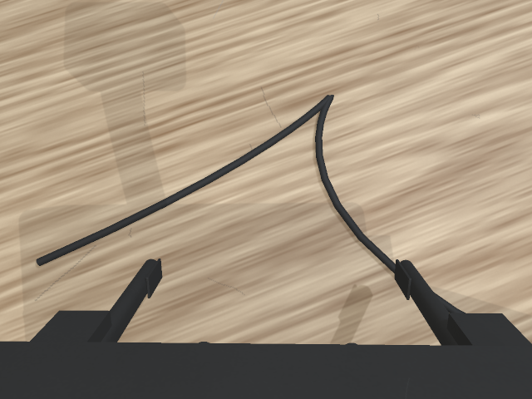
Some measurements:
Operator: Am I, at my fingertips, closer than 57 mm to the surface at (488,264)?
A. Yes
B. No
Robot: B
Operator: To center the surface at (41,307) on the gripper's axis, what sideways and vertical motion is required?
A. right 112 mm, up 25 mm
B. right 112 mm, down 25 mm
C. left 112 mm, up 25 mm
D. left 112 mm, down 25 mm
Robot: D
Operator: How far off is the surface at (503,268) from the hand's fingertips?
A. 70 mm
B. 114 mm
Robot: B
Operator: How far forward must the end effector still travel before its fingertips draw even with the surface at (41,307)?
Robot: 7 mm
